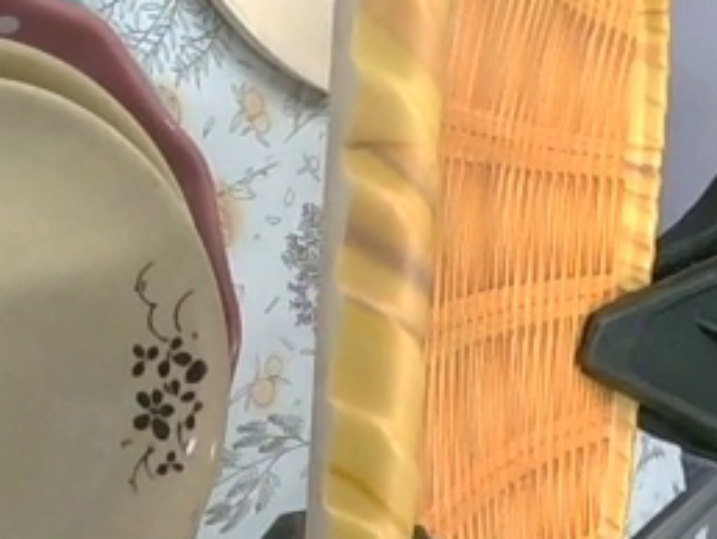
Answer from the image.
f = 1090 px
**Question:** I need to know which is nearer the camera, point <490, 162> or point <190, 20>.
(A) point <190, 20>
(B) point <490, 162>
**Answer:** B

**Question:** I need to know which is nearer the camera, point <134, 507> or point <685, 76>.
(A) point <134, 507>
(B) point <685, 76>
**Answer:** A

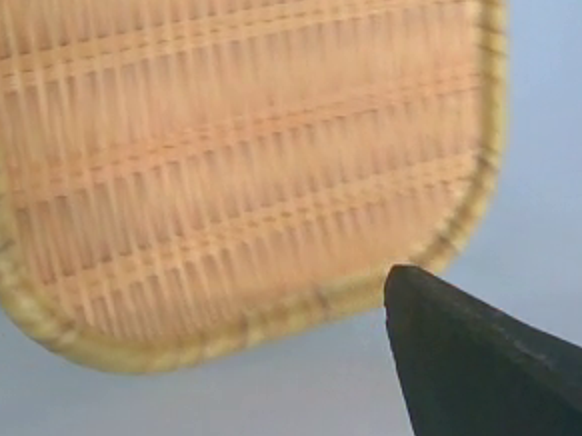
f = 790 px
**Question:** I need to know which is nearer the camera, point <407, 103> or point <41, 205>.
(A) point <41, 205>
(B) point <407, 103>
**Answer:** A

